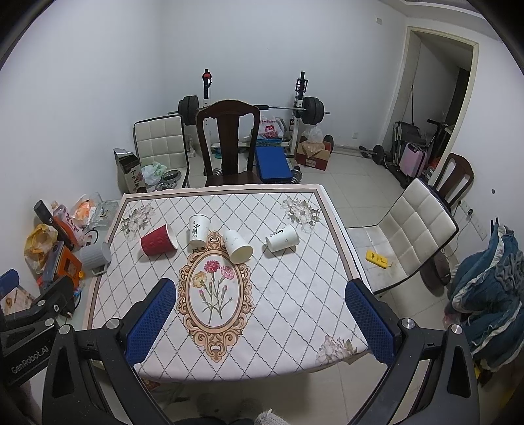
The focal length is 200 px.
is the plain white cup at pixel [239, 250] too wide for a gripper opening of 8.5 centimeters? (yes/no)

no

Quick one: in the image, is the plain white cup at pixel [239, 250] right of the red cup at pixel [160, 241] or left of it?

right

